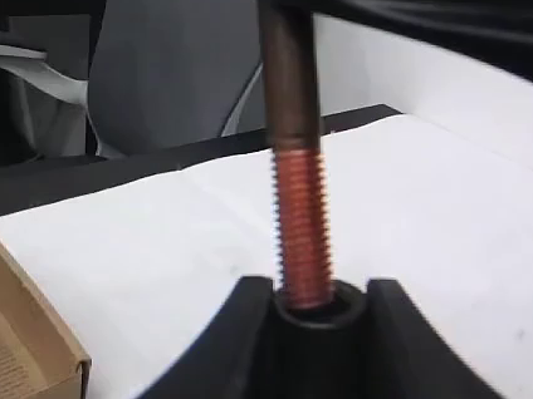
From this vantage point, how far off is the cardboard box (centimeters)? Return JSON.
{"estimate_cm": 37.3}
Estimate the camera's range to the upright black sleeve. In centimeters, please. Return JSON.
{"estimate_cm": 10.1}
